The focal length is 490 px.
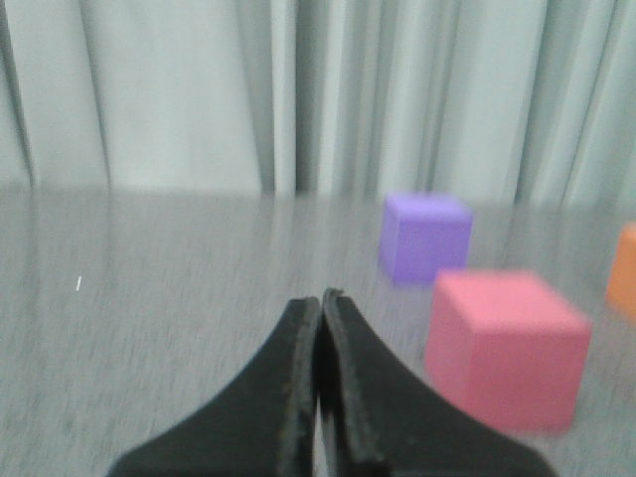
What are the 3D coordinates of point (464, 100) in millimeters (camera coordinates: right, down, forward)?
(196, -156, 659)

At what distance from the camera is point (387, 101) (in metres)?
0.666

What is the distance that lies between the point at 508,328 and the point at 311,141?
0.478m

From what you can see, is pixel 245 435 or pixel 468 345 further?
pixel 468 345

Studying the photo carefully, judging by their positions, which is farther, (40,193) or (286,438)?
(40,193)

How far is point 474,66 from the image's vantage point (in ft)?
2.107

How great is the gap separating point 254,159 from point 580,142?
0.445 m

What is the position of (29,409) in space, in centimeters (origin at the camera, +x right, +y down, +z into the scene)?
(-14.4, 9.6, 24.4)

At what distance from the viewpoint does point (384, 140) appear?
0.677 metres

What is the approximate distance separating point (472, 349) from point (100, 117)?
55.6 cm

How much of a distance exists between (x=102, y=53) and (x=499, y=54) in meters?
0.497

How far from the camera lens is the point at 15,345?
29.6 centimetres

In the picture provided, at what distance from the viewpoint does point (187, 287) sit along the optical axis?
379 millimetres

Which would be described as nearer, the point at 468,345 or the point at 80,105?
the point at 468,345

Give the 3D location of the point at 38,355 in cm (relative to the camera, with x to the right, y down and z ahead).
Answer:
(-16.4, 8.1, 28.7)

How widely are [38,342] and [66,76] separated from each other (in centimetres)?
39.8

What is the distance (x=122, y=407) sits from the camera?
0.249 meters

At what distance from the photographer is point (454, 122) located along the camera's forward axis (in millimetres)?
675

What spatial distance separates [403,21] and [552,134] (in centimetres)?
25.2

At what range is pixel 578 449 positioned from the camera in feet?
0.797

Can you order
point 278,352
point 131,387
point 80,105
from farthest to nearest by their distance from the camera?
point 80,105 > point 131,387 > point 278,352

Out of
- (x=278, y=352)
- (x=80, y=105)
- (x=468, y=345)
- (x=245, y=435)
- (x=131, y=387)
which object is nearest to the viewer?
(x=245, y=435)

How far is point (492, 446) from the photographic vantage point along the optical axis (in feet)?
0.199
